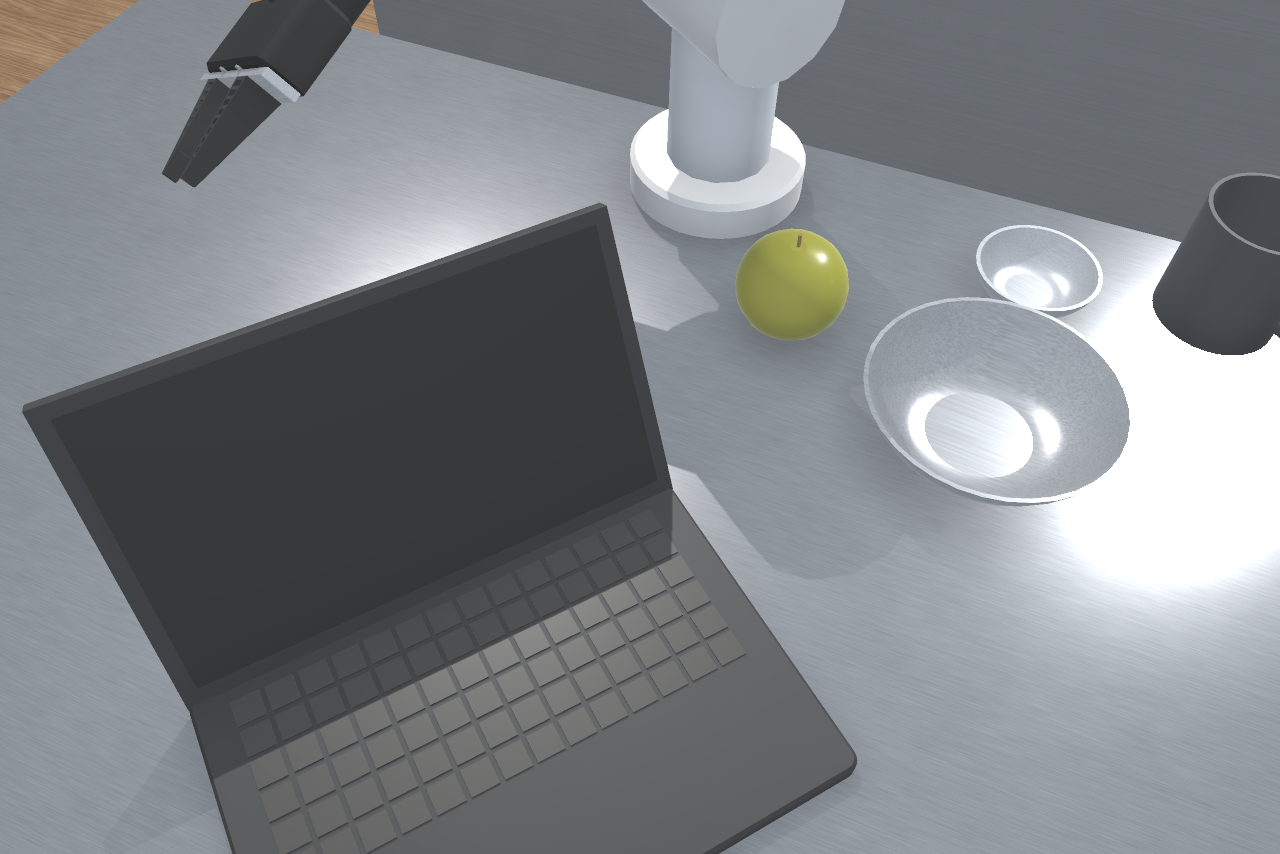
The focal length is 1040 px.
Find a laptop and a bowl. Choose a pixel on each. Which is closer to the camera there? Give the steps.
Laptop: pixel (442, 572), depth ≈ 60.6 cm
Bowl: pixel (998, 401), depth ≈ 71.7 cm
Comparison: 60.6 < 71.7
Closer: laptop
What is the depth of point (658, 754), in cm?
55.4
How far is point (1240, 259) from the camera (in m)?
0.692
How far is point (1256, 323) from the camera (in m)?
0.725
